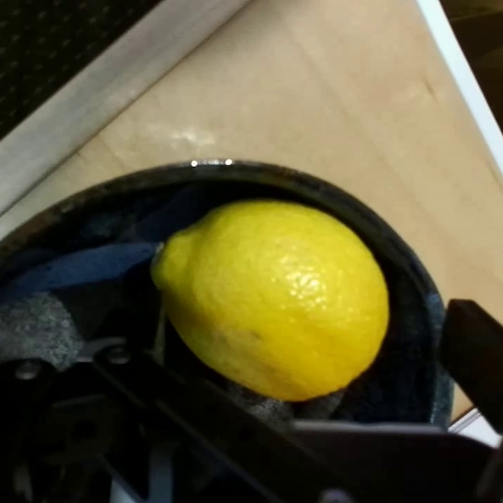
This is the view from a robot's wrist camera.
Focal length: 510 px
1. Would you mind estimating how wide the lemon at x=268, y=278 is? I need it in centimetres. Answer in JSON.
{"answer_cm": 6}
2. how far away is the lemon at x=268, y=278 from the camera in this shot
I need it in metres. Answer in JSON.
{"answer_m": 0.15}
